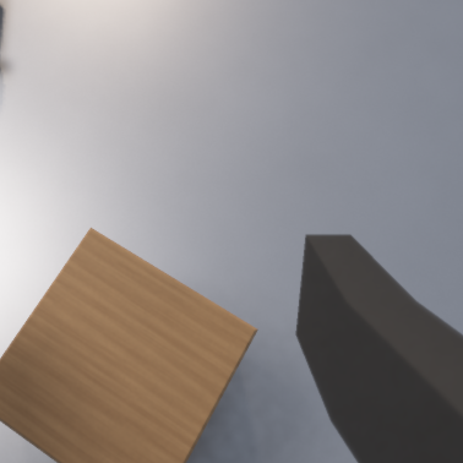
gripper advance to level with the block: 1 centimeter
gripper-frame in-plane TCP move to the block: right: 0 centimeters and down: 3 centimeters
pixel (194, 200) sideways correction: right: 2 centimeters
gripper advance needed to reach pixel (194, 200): 8 centimeters
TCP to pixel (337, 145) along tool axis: 10 centimeters
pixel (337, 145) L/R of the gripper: right
